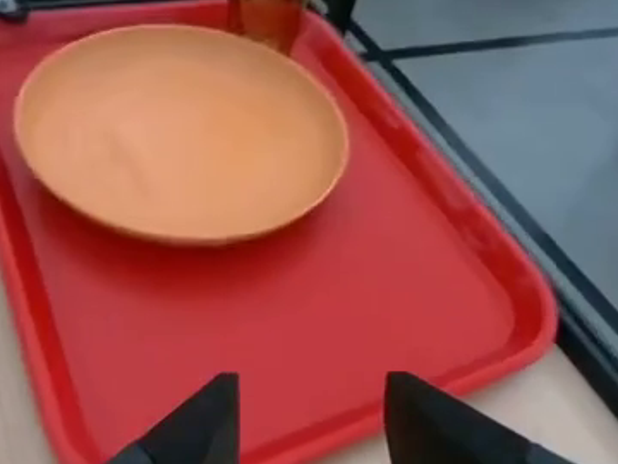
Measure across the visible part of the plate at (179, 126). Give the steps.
Physical span ~ 23.7 cm
Edge pixels: (16, 135), (345, 135)
Span in the image = 345 - 16 = 329 px
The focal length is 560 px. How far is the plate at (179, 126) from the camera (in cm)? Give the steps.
Depth = focal length * physical span / span in the image = 560 * 23.7 / 329 = 40.3 cm
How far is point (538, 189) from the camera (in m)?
2.017
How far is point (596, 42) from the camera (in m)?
2.763
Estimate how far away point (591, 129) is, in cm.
230.6
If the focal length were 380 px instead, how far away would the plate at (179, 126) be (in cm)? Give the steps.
Depth = focal length * physical span / span in the image = 380 * 23.7 / 329 = 27.4 cm
